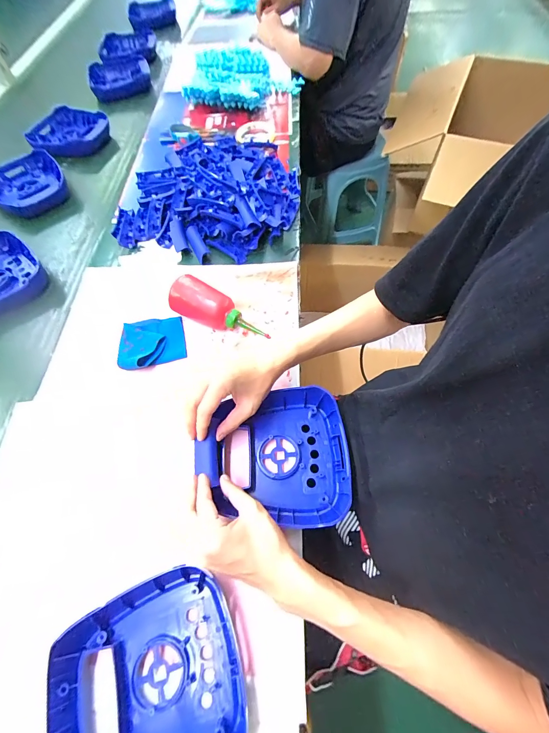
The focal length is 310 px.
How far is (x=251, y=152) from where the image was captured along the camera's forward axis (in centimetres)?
69.9

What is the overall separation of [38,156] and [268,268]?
2.176ft

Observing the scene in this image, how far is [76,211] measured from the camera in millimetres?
722

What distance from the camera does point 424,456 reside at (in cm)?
29.6

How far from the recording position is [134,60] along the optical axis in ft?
2.900

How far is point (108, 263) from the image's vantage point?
0.608 meters

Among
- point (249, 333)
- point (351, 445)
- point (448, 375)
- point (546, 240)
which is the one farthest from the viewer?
point (249, 333)

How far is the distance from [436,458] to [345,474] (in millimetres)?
132

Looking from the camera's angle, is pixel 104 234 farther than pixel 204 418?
Yes

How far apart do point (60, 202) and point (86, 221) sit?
77 millimetres

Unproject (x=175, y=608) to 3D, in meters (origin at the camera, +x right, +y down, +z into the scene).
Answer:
(-0.109, 0.264, 0.343)

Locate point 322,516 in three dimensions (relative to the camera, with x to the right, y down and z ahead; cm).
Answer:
(5.9, 18.4, 38.5)

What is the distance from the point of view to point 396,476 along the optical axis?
338 millimetres

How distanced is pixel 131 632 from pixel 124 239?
24.32 inches

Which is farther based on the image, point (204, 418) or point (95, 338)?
point (95, 338)

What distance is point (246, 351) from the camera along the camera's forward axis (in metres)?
0.497

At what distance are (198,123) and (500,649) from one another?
109.0cm

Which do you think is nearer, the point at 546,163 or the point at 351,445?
the point at 546,163

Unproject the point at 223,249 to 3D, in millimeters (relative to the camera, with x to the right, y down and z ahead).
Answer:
(-95, -220, 587)

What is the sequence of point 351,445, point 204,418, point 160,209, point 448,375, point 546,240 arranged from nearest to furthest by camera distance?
point 546,240 < point 448,375 < point 204,418 < point 351,445 < point 160,209

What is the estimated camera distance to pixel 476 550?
24.5 cm

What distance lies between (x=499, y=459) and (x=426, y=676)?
0.199 metres

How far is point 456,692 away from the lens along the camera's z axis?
0.833 ft
